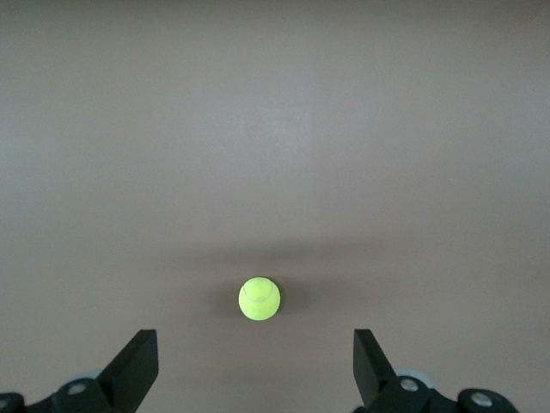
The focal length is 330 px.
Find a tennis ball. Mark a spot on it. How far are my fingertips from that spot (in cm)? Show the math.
Where the fingertips would meet: at (256, 336), depth ≈ 16.4 cm
Tennis ball: at (259, 298), depth ≈ 49.5 cm
Ahead = object depth - fingertip depth = 49.5 - 16.4 = 33.1 cm
Right of the fingertips ≈ -1.7 cm
Down from the fingertips ≈ 6.8 cm
Total distance = sqrt(ahead^2 + right^2 + down^2) = sqrt(33.1^2 + (-1.7)^2 + 6.8^2) = 33.8 cm
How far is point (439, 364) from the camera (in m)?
0.565
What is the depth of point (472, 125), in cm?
52.4
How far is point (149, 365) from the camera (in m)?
0.142
